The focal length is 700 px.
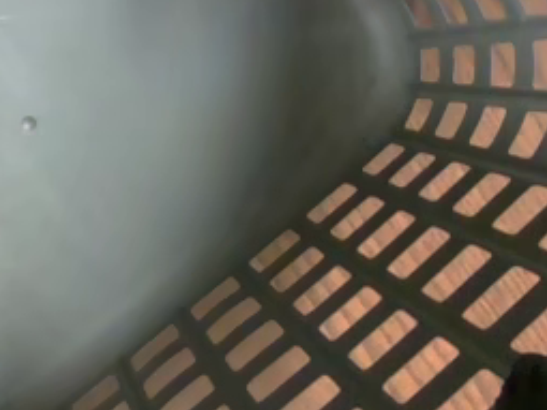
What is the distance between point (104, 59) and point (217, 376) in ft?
0.50

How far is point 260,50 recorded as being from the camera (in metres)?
0.34

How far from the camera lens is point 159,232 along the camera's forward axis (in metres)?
0.34

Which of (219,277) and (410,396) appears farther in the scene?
(219,277)

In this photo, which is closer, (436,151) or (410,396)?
(410,396)

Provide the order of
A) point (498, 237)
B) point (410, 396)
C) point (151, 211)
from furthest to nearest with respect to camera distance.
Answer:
point (151, 211), point (498, 237), point (410, 396)

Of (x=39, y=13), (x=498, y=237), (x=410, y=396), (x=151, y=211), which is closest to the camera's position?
(x=410, y=396)

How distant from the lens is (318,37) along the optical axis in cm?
35.2

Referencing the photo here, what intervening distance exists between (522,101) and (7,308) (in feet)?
0.81

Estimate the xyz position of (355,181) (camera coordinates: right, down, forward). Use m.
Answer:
(0.039, -0.013, 0.362)

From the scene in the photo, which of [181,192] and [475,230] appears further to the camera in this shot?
[181,192]

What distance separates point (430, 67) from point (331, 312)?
146mm

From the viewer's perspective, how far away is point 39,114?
31.2 cm

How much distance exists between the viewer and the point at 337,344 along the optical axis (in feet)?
0.88

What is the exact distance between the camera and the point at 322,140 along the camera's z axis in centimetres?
36.4

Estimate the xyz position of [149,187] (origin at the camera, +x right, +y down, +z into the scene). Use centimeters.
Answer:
(-6.1, -0.8, 33.7)

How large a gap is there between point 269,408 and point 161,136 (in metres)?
0.14

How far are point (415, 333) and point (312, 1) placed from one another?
0.18 metres

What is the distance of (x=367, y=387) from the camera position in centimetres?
24.0

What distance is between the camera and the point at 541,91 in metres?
0.29

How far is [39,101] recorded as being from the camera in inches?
12.24

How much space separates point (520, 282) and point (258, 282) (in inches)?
4.98

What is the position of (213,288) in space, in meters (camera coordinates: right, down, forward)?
(-0.032, 0.042, 0.357)
